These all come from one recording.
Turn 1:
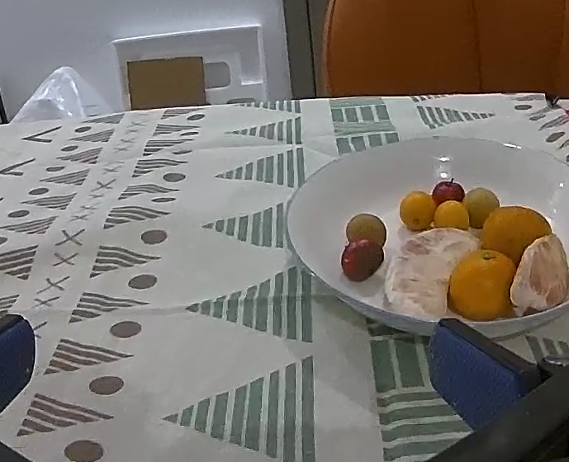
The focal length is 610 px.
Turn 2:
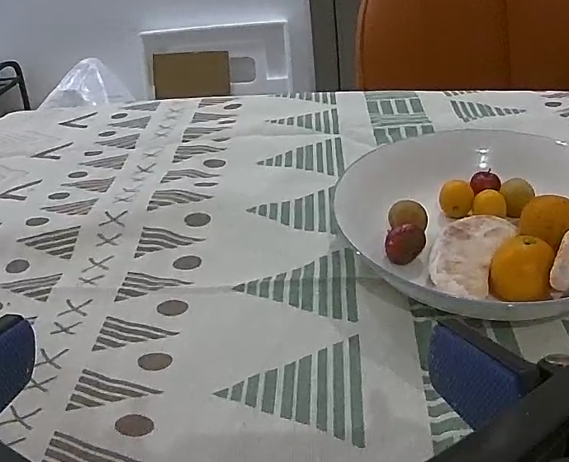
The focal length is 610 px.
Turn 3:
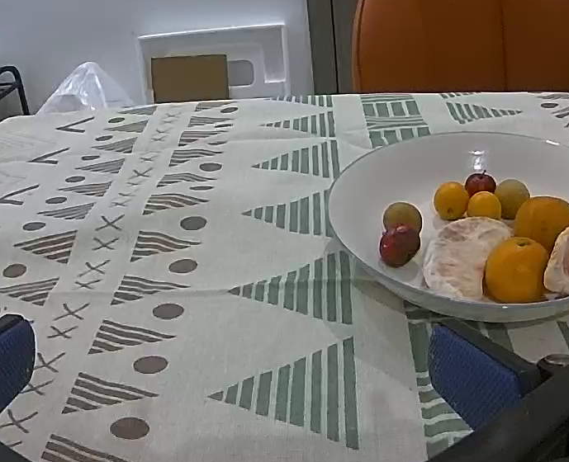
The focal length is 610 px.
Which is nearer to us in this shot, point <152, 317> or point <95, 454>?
Point <95, 454>.
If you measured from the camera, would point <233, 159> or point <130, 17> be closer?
Point <233, 159>.
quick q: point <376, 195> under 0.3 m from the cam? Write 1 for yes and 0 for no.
0
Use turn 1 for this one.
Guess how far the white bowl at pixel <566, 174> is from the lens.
0.391 m.
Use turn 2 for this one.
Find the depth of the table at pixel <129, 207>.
0.454 m.
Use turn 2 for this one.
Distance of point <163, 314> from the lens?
0.360 m.
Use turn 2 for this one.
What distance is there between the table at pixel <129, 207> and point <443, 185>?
0.233 m.
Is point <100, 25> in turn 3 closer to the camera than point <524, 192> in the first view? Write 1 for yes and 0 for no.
0
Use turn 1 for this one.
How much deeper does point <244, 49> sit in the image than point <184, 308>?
1.432 m.
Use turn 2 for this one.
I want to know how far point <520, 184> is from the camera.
0.401 m.
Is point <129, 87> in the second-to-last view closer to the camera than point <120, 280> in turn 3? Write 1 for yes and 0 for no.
0
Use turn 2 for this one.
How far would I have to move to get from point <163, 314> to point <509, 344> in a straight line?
0.198 m.
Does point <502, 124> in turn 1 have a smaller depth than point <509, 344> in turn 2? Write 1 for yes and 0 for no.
0
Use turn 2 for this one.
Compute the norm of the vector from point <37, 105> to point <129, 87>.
0.376 m.
